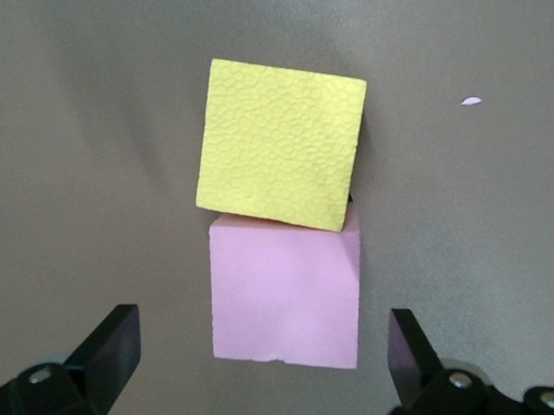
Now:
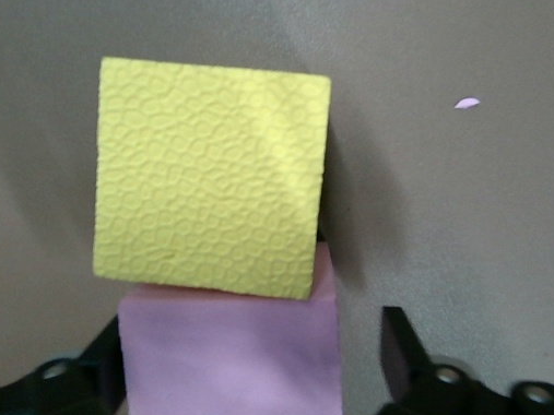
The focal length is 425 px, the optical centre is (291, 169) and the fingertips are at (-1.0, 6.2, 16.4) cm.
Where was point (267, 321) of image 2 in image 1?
[311, 246]
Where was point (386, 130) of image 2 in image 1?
[406, 118]
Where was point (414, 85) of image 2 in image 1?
[430, 85]
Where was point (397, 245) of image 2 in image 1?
[408, 207]
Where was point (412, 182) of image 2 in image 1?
[423, 160]
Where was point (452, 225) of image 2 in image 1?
[453, 195]
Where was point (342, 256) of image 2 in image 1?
[365, 213]
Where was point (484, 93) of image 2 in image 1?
[485, 94]
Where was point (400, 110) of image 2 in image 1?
[418, 104]
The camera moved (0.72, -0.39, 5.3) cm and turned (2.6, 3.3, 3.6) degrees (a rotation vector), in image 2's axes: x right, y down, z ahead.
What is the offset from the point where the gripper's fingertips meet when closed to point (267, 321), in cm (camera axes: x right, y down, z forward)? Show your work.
In image 1: (311, 246)
Lens distortion: small
Without the rotation = (311, 246) rotated by (-2.6, -3.3, -3.6) degrees = (292, 265)
Parallax in y = 265 − 321 = -56 px
Pixels from centre = 265 − 169 = 96 px
Depth = (focal length × move down − pixels from centre × move ahead) ÷ parallax = (425 × (-0.39) − 96 × 5.3) ÷ (-56) = (-165.75 − 508.8) ÷ (-56) = -674.55 ÷ (-56) = 12.0 cm
Right of the camera = (x − centre x) × depth ÷ focal length = (267 − 291) × 12.0 ÷ 425 = -0.7 cm
Down from the camera = (y − centre y) × depth ÷ focal length = (321 − 169) × 12.0 ÷ 425 = 4.3 cm
From the fingertips = (right, down, depth) − fingertips = (-0.7, 4.3, 12.0) − (-1.0, 6.2, 16.4) = (0.3, -1.9, -4.4) cm
Is that point where the fingertips would close? no
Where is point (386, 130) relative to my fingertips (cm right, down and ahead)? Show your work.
In image 1: (406, 118)
Lens distortion: small
Without the rotation = (406, 118) rotated by (-2.6, -3.3, -3.6) degrees = (377, 132)
Parallax in x = 377 − 386 = -9 px, too small to triangulate
Depth ≈ 17.0 cm
Right of the camera = (x − centre x) × depth ÷ focal length = (386 − 291) × 17.0 ÷ 425 = 3.8 cm
Down from the camera = (y − centre y) × depth ÷ focal length = (130 − 169) × 17.0 ÷ 425 = -1.6 cm
From the fingertips = (right, down, depth) − fingertips = (3.8, -1.6, 17.0) − (-1.0, 6.2, 16.4) = (4.8, -7.8, 0.6) cm
Is that point where the fingertips would close? no
